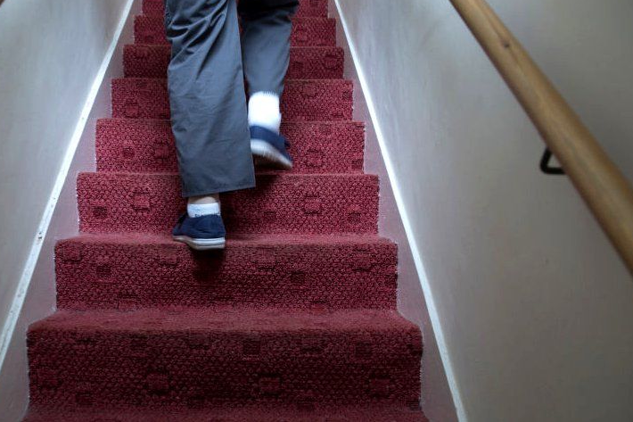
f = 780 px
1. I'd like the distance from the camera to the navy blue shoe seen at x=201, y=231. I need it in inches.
70.0 inches
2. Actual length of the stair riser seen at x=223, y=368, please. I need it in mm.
816 millimeters
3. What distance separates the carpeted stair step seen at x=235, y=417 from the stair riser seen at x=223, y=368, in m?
0.104 meters
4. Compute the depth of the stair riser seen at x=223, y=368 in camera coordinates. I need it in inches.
64.9 inches
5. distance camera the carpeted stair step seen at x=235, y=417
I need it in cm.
159.8 centimeters
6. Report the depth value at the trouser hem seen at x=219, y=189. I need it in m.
1.809 meters
